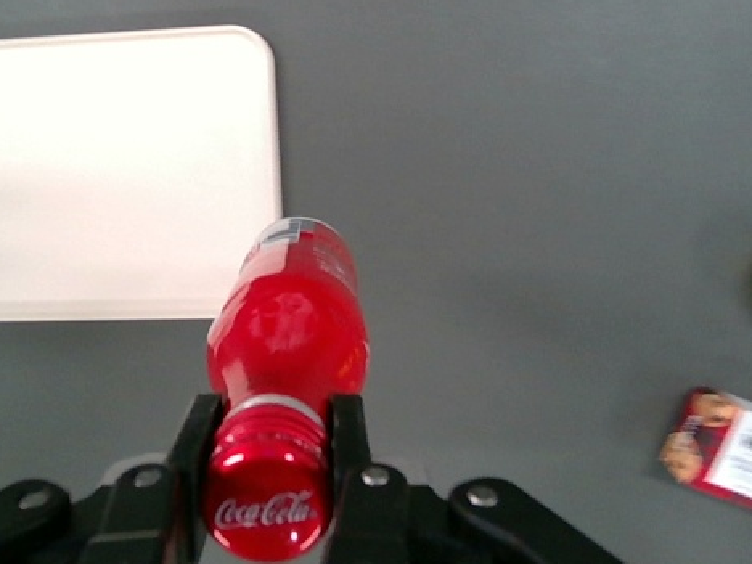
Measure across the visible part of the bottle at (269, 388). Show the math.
Physical size ≈ 3.9 cm
Endpoints: (214, 387), (359, 391)
Apparent size = √((359 - 214)² + (391 - 387)²) = 145 px
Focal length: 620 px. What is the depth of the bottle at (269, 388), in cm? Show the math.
Distance from the camera = focal length · physical size / apparent size = 620 · 3.9 / 145 = 16.7 cm
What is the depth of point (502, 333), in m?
0.572
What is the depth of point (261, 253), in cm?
23.1
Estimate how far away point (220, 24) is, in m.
0.550
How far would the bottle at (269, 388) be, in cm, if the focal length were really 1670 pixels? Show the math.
Distance from the camera = focal length · physical size / apparent size = 1670 · 3.9 / 145 = 44.9 cm
